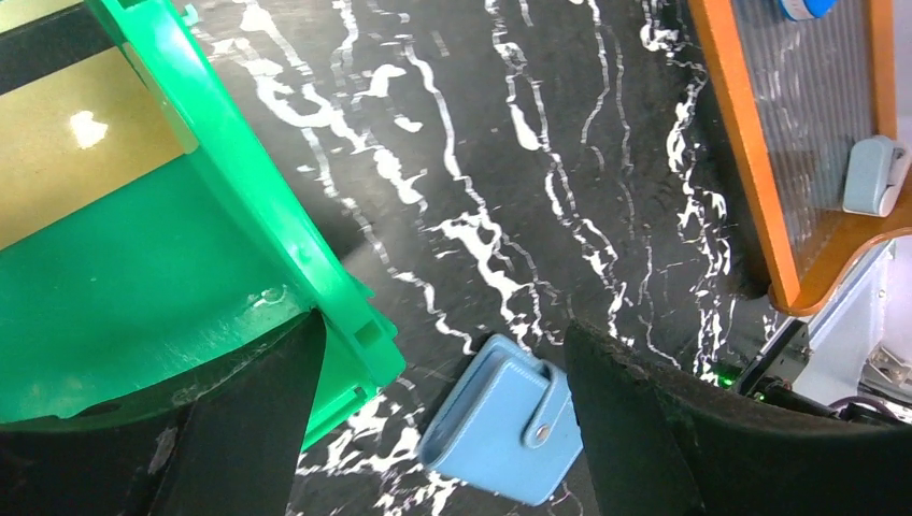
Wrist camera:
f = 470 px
- TCP lateral offset to the card holder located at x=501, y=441: Right by 1.3 in.
- lens-to-card holder distance: 10.0 in.
